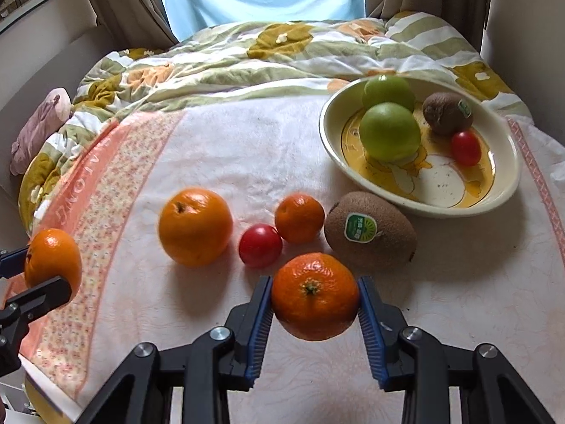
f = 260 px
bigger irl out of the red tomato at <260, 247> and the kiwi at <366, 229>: the kiwi
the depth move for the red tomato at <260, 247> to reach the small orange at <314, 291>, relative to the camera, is closer
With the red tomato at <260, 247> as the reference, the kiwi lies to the right in the picture.
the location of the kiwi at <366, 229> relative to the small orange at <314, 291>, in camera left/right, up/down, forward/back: 33 millimeters right, 21 millimeters up and 62 millimeters forward
